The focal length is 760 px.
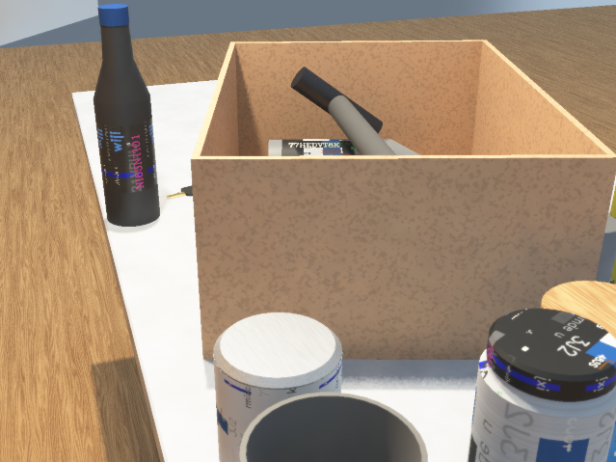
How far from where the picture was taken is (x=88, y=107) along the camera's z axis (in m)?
1.25

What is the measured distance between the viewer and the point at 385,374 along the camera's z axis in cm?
59.4

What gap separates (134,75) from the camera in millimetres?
780

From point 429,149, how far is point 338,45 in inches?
6.82

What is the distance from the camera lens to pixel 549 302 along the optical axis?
1.641ft

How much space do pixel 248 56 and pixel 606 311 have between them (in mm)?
547

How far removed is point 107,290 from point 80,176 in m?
0.87

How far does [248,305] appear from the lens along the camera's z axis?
58.9 centimetres

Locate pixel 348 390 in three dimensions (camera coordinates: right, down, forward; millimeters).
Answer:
(30, 120, 576)

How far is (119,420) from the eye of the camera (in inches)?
59.31

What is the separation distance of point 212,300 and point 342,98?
33.1 centimetres

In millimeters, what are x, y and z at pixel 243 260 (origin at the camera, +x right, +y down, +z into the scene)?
(-49, 22, 572)

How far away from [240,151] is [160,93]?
0.44m

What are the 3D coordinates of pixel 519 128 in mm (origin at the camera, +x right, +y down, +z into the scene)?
(206, -100, 757)

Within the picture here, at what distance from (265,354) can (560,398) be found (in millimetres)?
157

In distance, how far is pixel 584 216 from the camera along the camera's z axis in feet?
1.84

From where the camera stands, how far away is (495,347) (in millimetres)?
369

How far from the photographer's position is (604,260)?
0.68 metres
